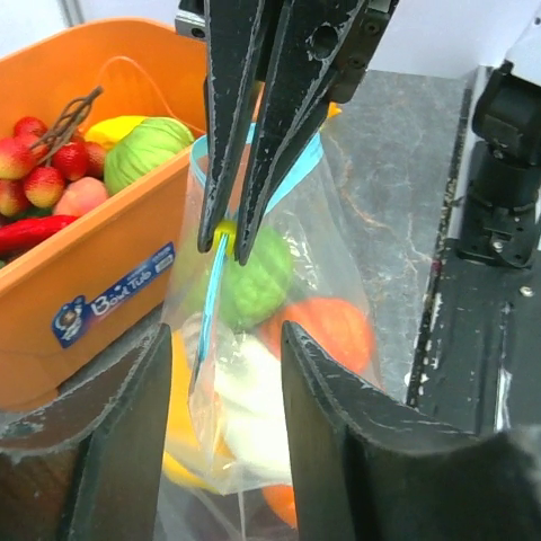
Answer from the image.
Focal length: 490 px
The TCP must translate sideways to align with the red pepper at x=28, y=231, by 7 inches left.
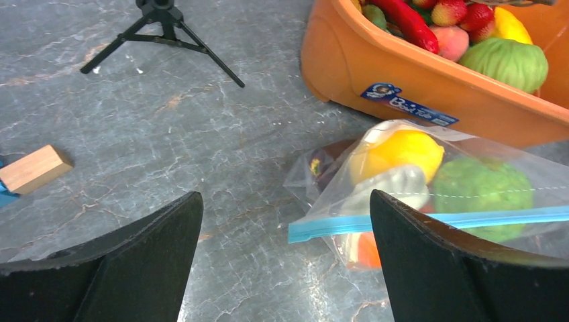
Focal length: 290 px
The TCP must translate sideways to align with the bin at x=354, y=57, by 3 inches right.
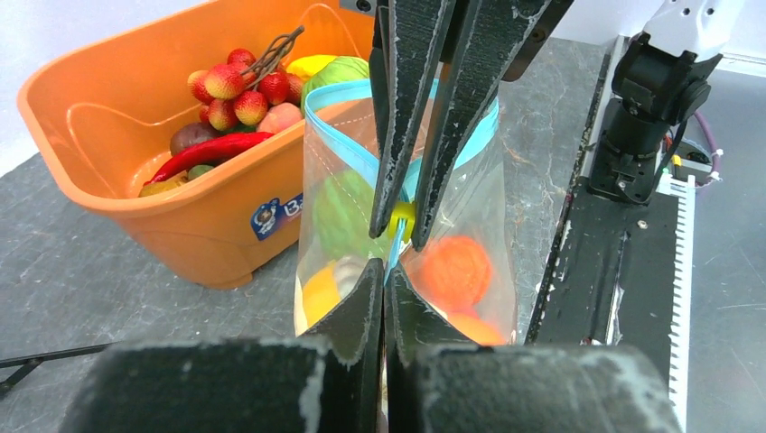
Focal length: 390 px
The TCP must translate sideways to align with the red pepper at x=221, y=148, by 7 inches left.
